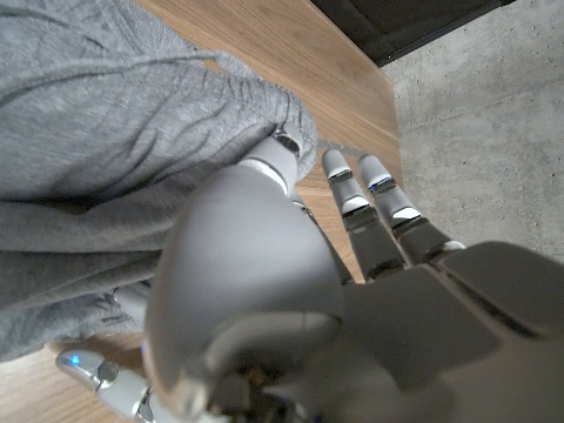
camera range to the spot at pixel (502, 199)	76.7 centimeters
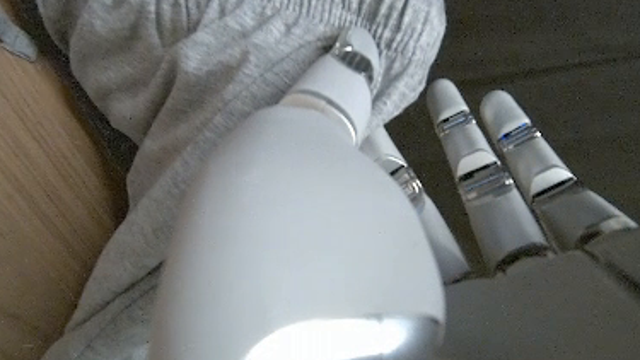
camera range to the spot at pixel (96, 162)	24.1 centimeters
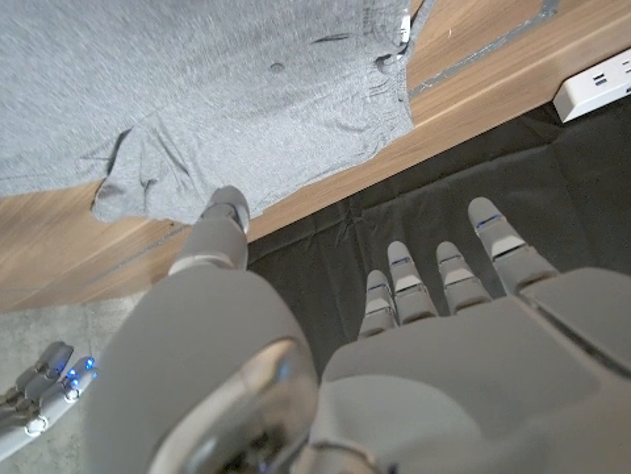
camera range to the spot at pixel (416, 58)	32.5 centimeters
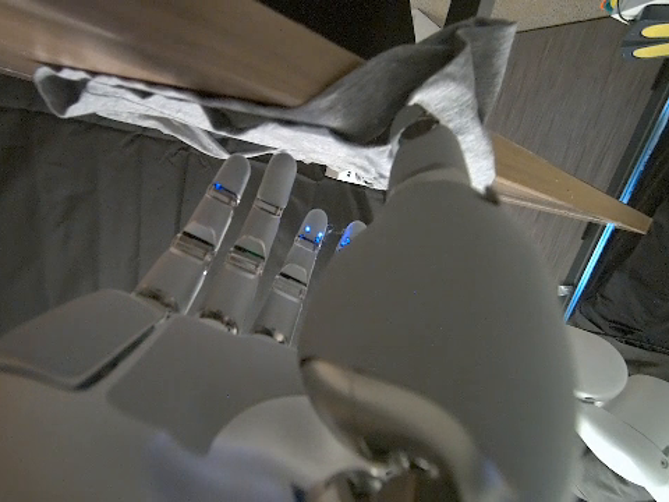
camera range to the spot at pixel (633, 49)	134.2 centimeters
